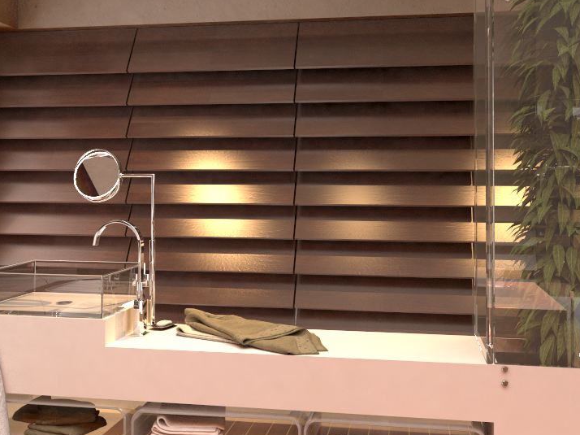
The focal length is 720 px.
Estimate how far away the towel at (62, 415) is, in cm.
229.4
